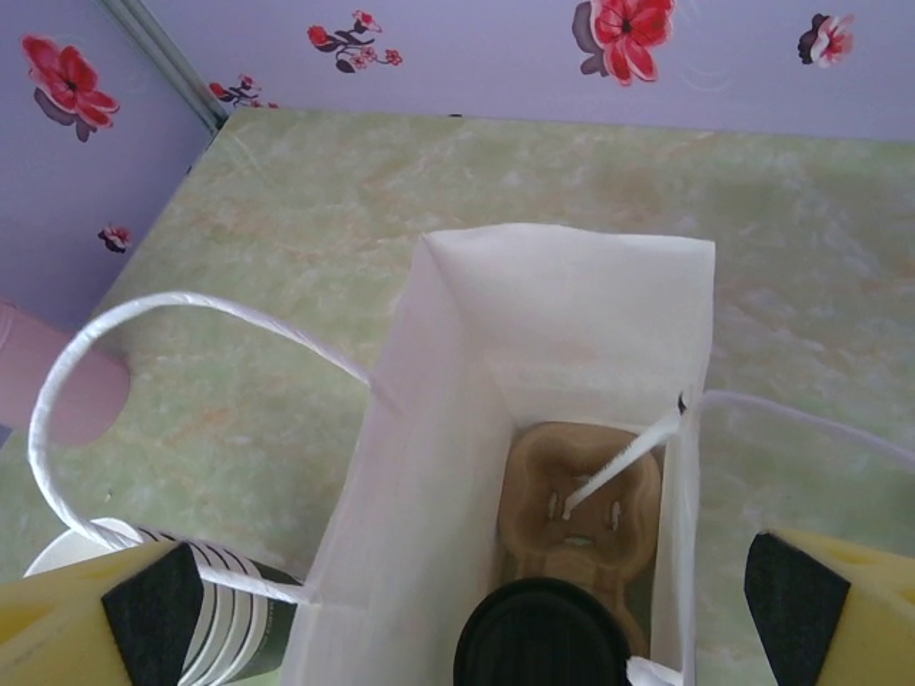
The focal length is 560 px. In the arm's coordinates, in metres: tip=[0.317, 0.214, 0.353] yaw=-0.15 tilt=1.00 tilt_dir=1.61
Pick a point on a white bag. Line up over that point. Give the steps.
White bag: at (558, 329)
Spot straight below the gripper: (594, 631)
Error right in the image ~ 0.005 m (as if seen from straight overhead; perspective puts the point's pixel left of the landing spot)
Error up in the image ~ 0.132 m
Image right, in the arm's axes = (cos(yaw), sin(yaw)) = (cos(-0.15), sin(-0.15)) = (0.989, -0.149)
Image up, in the arm's axes = (-sin(yaw), cos(yaw)) = (0.149, 0.989)
Move = error right * image right + error up * image up = 0.005 * (0.989, -0.149) + 0.132 * (0.149, 0.989) = (0.025, 0.130) m
New position = tip + move = (0.317, 0.214) + (0.025, 0.130) = (0.342, 0.344) m
Length of the move = sqrt(0.025**2 + 0.130**2) = 0.132 m
Lined up before moving (within 0.02 m)? 0.132 >= 0.02, so no
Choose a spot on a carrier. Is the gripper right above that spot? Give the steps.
Carrier: at (579, 500)
Spot straight below the gripper: (594, 631)
Error right in the image ~ -0.009 m
Error up in the image ~ 0.092 m
Image right, in the arm's axes = (cos(yaw), sin(yaw)) = (cos(-0.15), sin(-0.15)) = (0.989, -0.149)
Image up, in the arm's axes = (-sin(yaw), cos(yaw)) = (0.149, 0.989)
Move = error right * image right + error up * image up = -0.009 * (0.989, -0.149) + 0.092 * (0.149, 0.989) = (0.005, 0.092) m
New position = tip + move = (0.317, 0.214) + (0.005, 0.092) = (0.322, 0.306) m
Length of the move = sqrt(0.005**2 + 0.092**2) = 0.092 m
Lined up (within 0.02 m)? 0.092 >= 0.02, so no
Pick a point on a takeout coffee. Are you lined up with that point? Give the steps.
Takeout coffee: at (543, 643)
Spot straight below the gripper: (594, 631)
Error right in the image ~ -0.024 m
Error up in the image ~ -0.005 m
Image right, in the arm's axes = (cos(yaw), sin(yaw)) = (cos(-0.15), sin(-0.15)) = (0.989, -0.149)
Image up, in the arm's axes = (-sin(yaw), cos(yaw)) = (0.149, 0.989)
Move = error right * image right + error up * image up = -0.024 * (0.989, -0.149) + (-0.005) * (0.149, 0.989) = (-0.024, -0.001) m
New position = tip + move = (0.317, 0.214) + (-0.024, -0.001) = (0.293, 0.213) m
Length of the move = sqrt((-0.024)**2 + (-0.001)**2) = 0.024 m
Lined up (within 0.02 m)? 0.024 >= 0.02, so no
